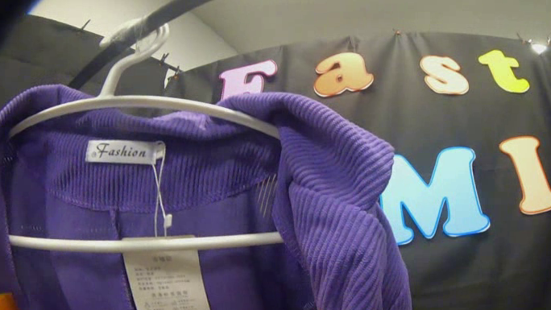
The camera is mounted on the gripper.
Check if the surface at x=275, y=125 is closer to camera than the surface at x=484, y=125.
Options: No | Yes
Yes
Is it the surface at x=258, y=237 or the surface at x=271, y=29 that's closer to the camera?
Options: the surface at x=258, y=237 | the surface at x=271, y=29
the surface at x=258, y=237
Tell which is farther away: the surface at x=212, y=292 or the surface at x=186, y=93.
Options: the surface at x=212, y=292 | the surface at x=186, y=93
the surface at x=186, y=93
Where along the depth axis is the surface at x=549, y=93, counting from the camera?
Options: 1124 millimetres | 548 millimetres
548 millimetres
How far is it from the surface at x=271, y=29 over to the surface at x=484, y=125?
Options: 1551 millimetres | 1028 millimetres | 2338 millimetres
2338 millimetres
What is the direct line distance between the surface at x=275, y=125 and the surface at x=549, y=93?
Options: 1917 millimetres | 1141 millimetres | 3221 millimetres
1141 millimetres
